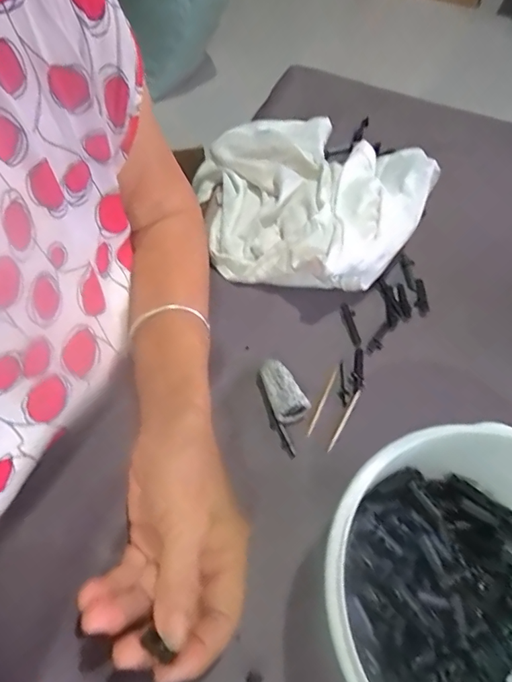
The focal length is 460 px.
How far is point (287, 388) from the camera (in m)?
0.326
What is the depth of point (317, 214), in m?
0.398
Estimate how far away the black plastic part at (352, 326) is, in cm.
37.4
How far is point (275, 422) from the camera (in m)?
0.329
